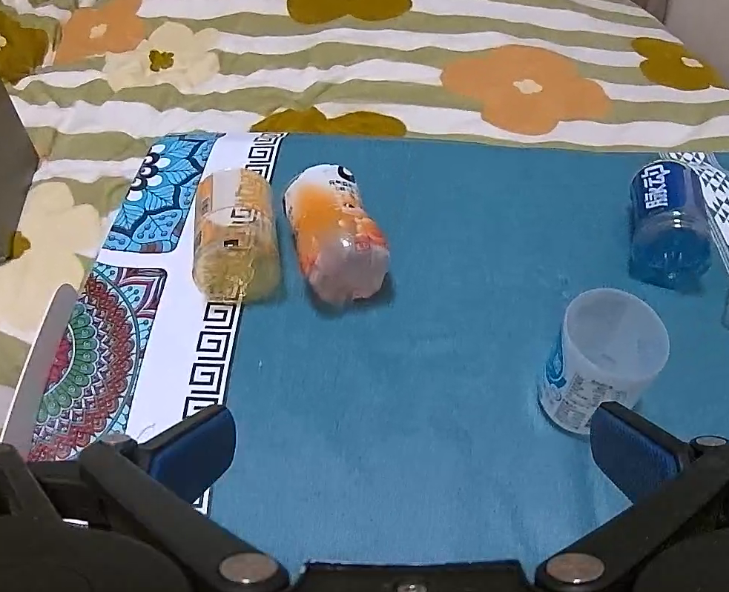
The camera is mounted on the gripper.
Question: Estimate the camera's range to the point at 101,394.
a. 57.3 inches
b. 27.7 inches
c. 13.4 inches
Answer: c

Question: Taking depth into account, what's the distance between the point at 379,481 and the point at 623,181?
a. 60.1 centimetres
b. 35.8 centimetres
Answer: b

